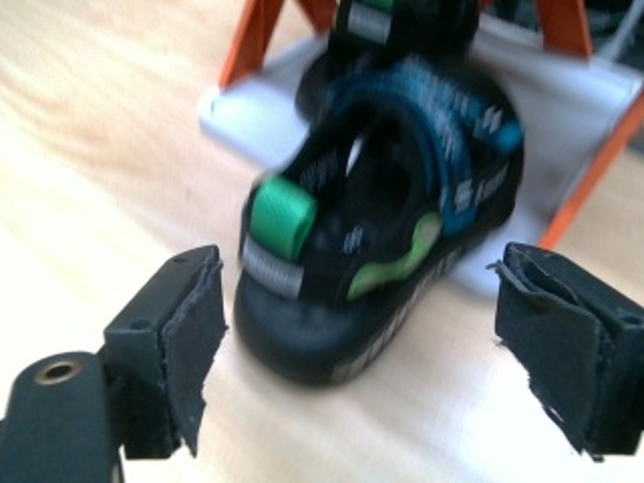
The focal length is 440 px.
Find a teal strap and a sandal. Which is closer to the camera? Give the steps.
Teal strap: at (284, 210), depth ≈ 17.2 cm
Sandal: at (391, 196), depth ≈ 19.7 cm
Depths: 17.2 < 19.7
Answer: teal strap
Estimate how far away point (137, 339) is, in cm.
6.5
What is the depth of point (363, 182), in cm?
20.2
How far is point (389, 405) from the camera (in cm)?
19.2
